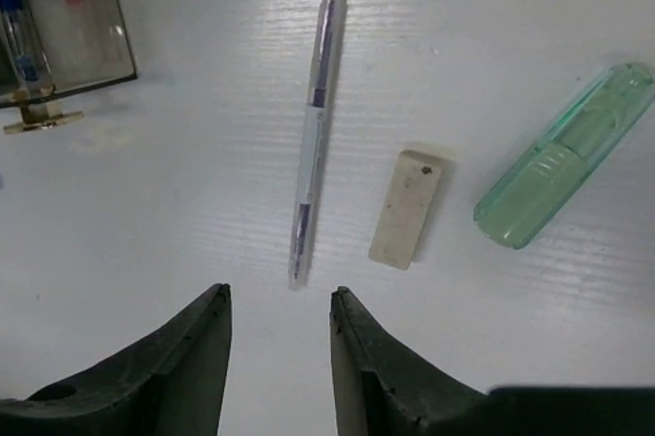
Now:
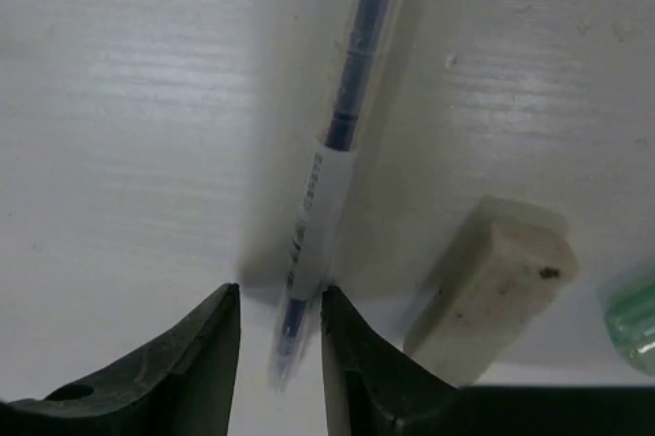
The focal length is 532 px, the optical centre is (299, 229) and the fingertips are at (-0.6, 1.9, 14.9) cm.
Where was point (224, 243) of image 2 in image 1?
[275, 180]
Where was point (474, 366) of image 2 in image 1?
[405, 246]
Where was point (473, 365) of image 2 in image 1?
[404, 244]
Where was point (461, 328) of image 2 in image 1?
[391, 216]
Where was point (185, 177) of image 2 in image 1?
[262, 140]
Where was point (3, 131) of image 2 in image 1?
[176, 121]
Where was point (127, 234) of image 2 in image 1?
[227, 179]
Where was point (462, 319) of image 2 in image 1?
[391, 208]
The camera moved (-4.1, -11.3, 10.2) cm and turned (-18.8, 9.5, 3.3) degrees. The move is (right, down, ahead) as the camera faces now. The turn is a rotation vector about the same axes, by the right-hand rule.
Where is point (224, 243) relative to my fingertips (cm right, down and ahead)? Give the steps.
Match in image 1: (275, 180)
Lens distortion: small
With the camera's turn undone = (275, 180) rotated by (18.8, -9.5, -3.3) degrees = (169, -8)
Parallax in y = -8 - 243 = -251 px
Pixels from centre = -8 - 229 = -237 px
Depth = (focal length * move down - pixels from centre * move ahead) / parallax = (532 * (-11.3) - (-237) * 10.2) / (-251) = (-6011.6 - (-2417.4)) / (-251) = -3594.2 / (-251) = 14.3 cm
Right of the camera = (x - centre x) * depth / focal length = (224 - 299) * 14.3 / 532 = -2.0 cm
Down from the camera = (y - centre y) * depth / focal length = (243 - 229) * 14.3 / 532 = 0.4 cm
Offset = (right, down, depth) - fingertips = (-2.0, 0.4, 14.3) - (-0.6, 1.9, 14.9) = (-1.4, -1.5, -0.6) cm
Would closing now pinch that exact spot? maybe
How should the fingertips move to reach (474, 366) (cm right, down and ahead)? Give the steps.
Match in image 1: (405, 246)
Lens distortion: small
With the camera's turn undone = (405, 246) rotated by (18.8, -9.5, -3.3) degrees = (313, 64)
Parallax in y = 64 - 366 = -302 px
Pixels from centre = 64 - 229 = -165 px
Depth = (focal length * move down - pixels from centre * move ahead) / parallax = (532 * (-11.3) - (-165) * 10.2) / (-302) = (-6011.6 - (-1683)) / (-302) = -4328.6 / (-302) = 14.3 cm
Right of the camera = (x - centre x) * depth / focal length = (474 - 299) * 14.3 / 532 = 4.7 cm
Down from the camera = (y - centre y) * depth / focal length = (366 - 229) * 14.3 / 532 = 3.7 cm
Offset = (right, down, depth) - fingertips = (4.7, 3.7, 14.3) - (-0.6, 1.9, 14.9) = (5.3, 1.8, -0.6) cm
Would closing now pinch that exact spot? no
